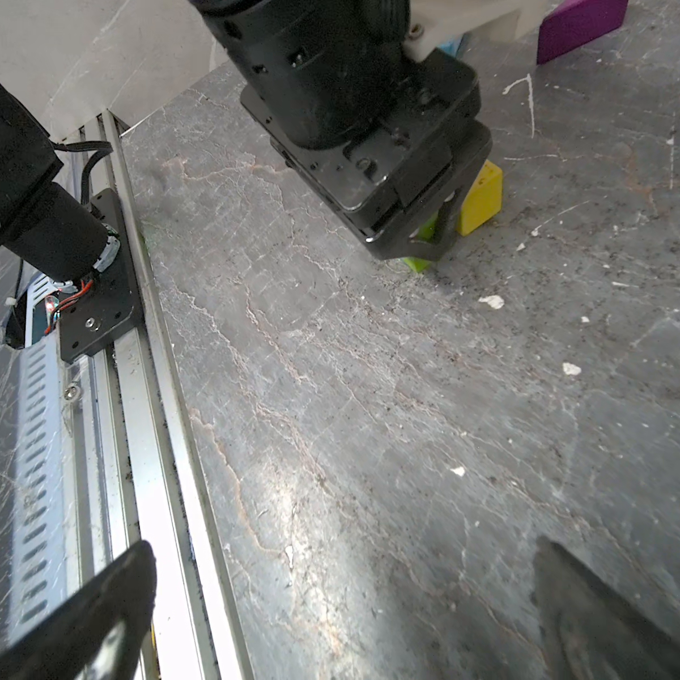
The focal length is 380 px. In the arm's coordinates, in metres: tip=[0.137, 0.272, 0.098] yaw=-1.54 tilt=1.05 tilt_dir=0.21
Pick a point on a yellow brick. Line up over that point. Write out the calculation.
Yellow brick: at (483, 202)
Where the gripper would land: (413, 575)
Error right in the image: about 0.060 m
Error up in the image: about 0.178 m
Image right, in the arm's axes = (cos(yaw), sin(yaw)) = (cos(-1.54), sin(-1.54)) = (0.031, -1.000)
Image up, in the arm's axes = (-sin(yaw), cos(yaw)) = (1.000, 0.031)
Move = error right * image right + error up * image up = 0.060 * (0.031, -1.000) + 0.178 * (1.000, 0.031) = (0.180, -0.054) m
Goal = tip + move = (0.137, 0.272) + (0.180, -0.054) = (0.317, 0.218) m
Length of the move = sqrt(0.180^2 + (-0.054)^2) = 0.188 m
Already lined up (within 0.02 m)? 0.188 >= 0.02, so no
